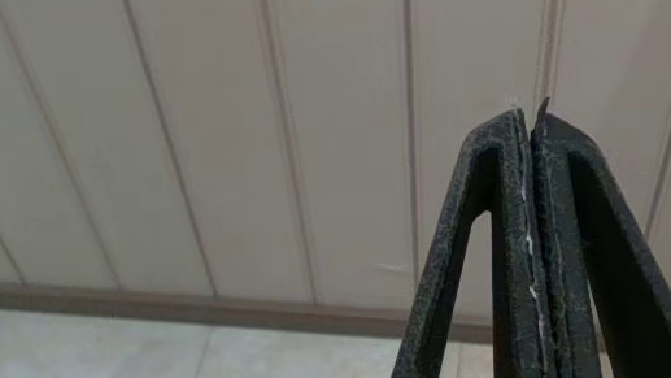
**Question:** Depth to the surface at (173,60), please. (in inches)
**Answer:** around 30.3 inches

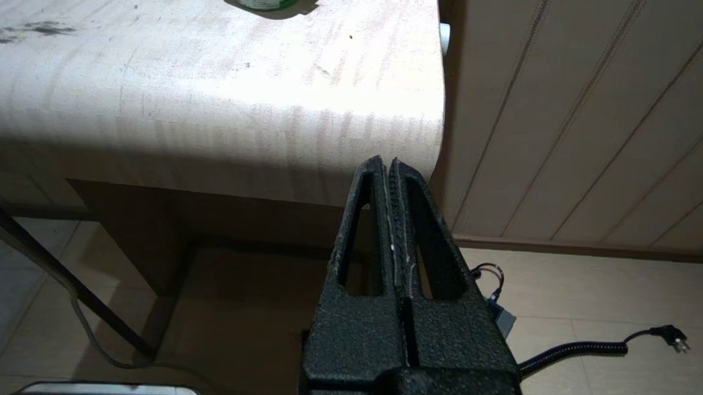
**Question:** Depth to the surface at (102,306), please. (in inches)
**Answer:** around 25.2 inches

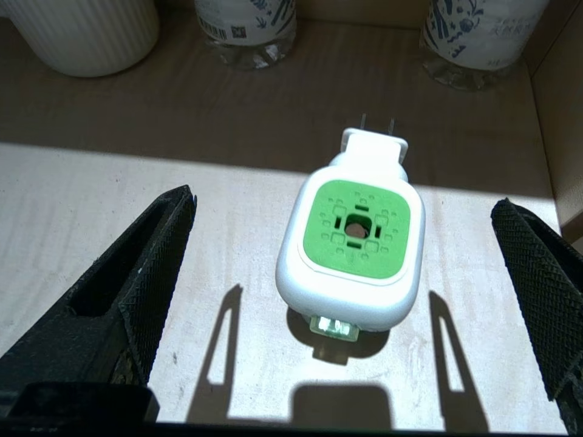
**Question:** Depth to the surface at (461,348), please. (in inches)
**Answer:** around 7.6 inches

